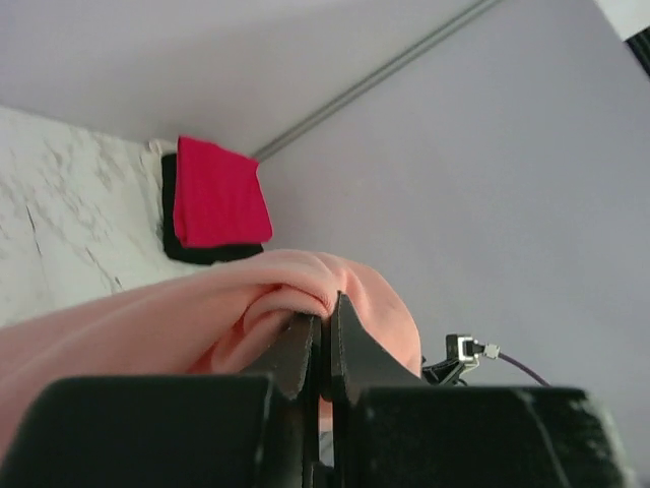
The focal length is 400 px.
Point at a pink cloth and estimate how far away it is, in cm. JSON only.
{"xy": [219, 205], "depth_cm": 84.3}
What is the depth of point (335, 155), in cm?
102.6
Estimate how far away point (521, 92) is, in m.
0.848
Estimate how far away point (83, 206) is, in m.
0.685
